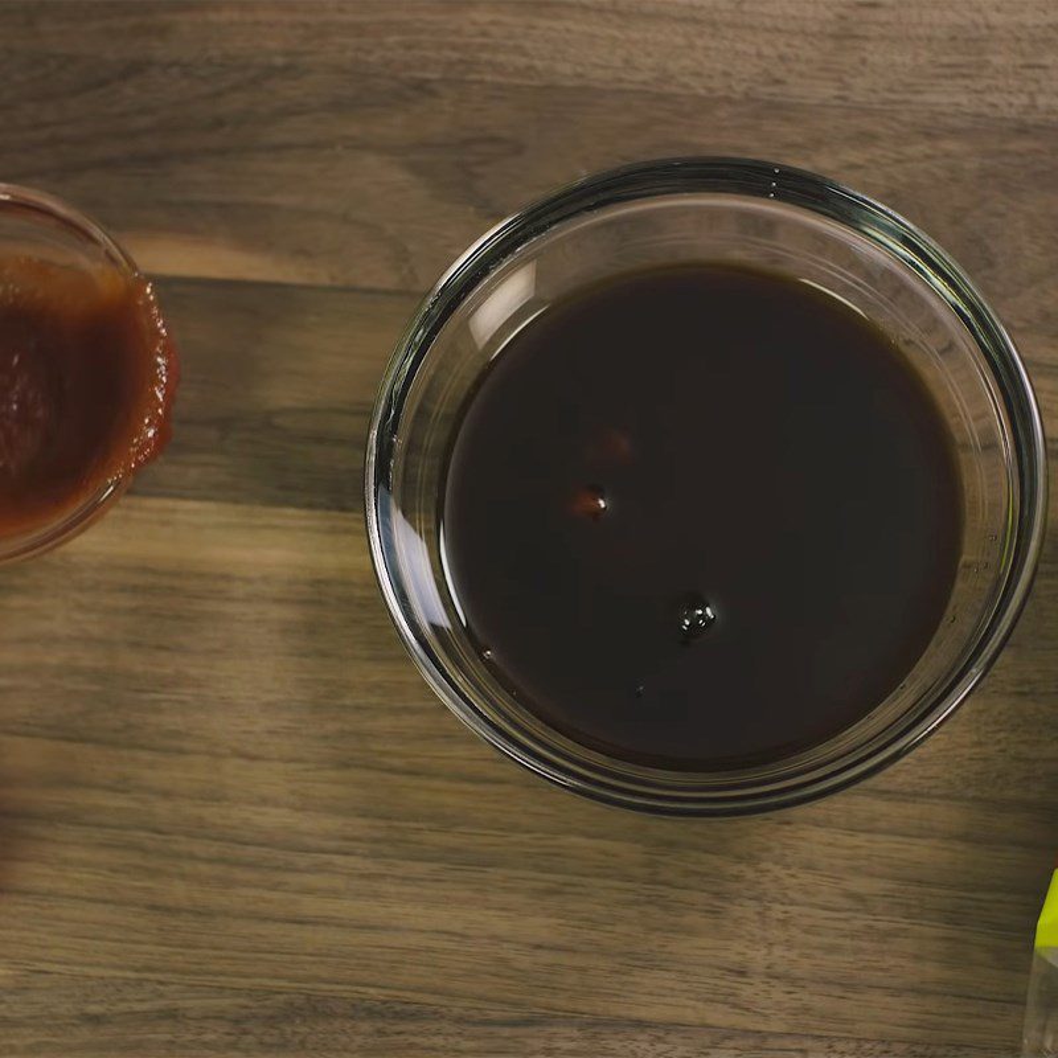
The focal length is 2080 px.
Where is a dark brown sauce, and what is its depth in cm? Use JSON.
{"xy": [701, 515], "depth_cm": 36.6}
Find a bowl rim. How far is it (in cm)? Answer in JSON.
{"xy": [782, 193], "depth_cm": 37.1}
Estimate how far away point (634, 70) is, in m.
0.39
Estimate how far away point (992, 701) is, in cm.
38.1
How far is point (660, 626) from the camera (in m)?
0.36
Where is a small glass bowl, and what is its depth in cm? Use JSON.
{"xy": [747, 237], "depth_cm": 38.2}
